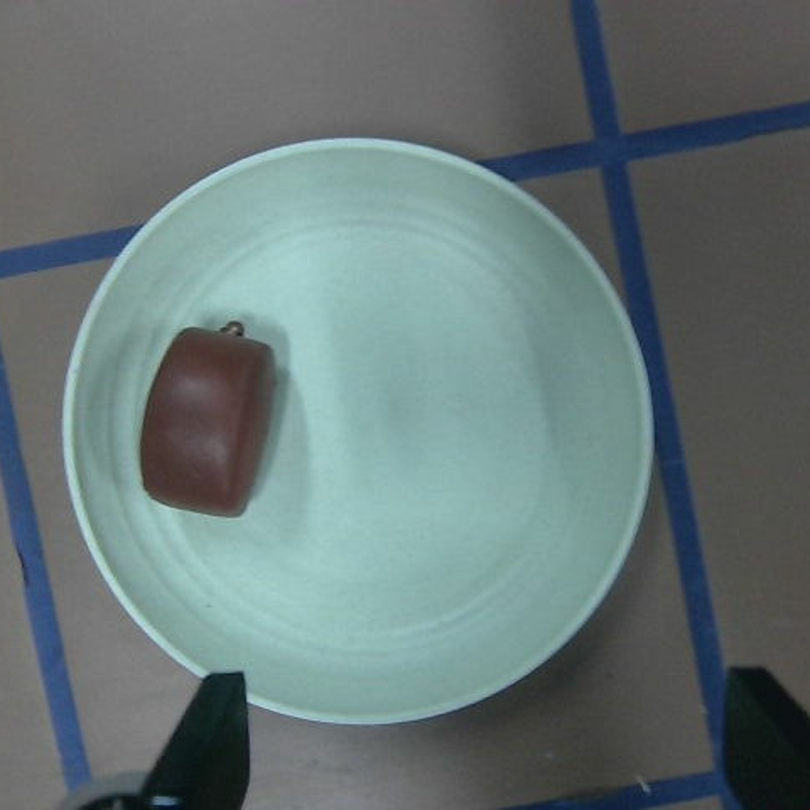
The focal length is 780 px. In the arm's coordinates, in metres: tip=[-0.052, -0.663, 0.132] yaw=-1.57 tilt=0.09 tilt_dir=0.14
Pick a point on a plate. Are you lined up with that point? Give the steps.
Plate: at (439, 522)
Spot straight below the gripper: (458, 559)
Offset right in the image ~ -0.007 m
Offset up in the image ~ 0.013 m
Image right, in the arm's axes = (cos(yaw), sin(yaw)) = (cos(-1.57), sin(-1.57)) = (0.001, -1.000)
Image up, in the arm's axes = (-sin(yaw), cos(yaw)) = (1.000, 0.001)
Move = offset right * image right + offset up * image up = -0.007 * (0.001, -1.000) + 0.013 * (1.000, 0.001) = (0.013, 0.007) m
Target = tip + move = (-0.052, -0.663) + (0.013, 0.007) = (-0.039, -0.656) m
Distance to move = sqrt(0.013**2 + 0.007**2) = 0.015 m
Lined up (within 0.02 m)? 0.015 < 0.02, so yes
